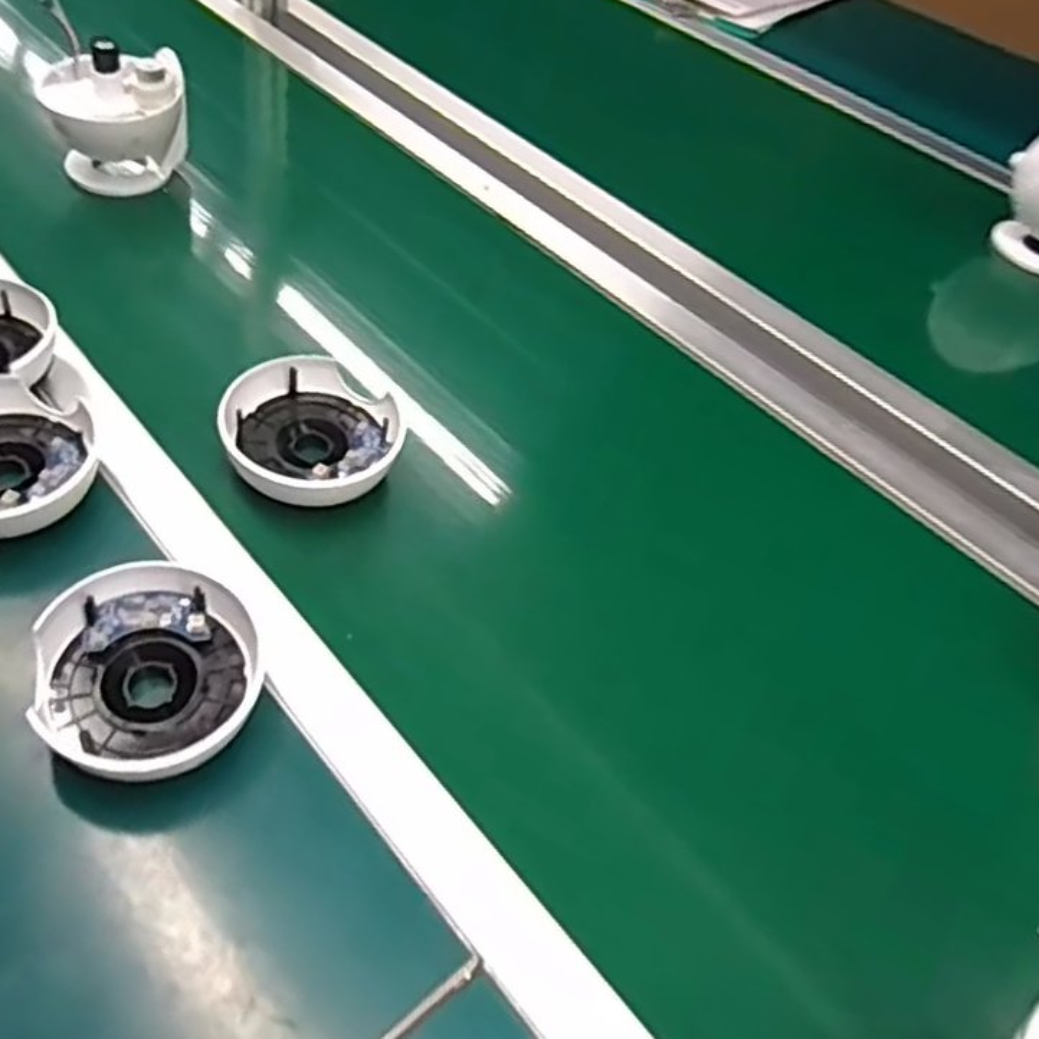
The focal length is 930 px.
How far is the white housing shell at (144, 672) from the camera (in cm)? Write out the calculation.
Edge pixels: (35, 673), (265, 673)
Physical size: about 12.1 cm
Size in pixels = 265 - 35 = 230 px
Depth = focal length * physical size / size in pixels = 930 * 12.1 / 230 = 48.9 cm
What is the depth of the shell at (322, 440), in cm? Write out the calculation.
Edge pixels: (216, 428), (404, 428)
Physical size: about 12.6 cm
Size in pixels = 404 - 216 = 188 px
Depth = focal length * physical size / size in pixels = 930 * 12.6 / 188 = 62.3 cm
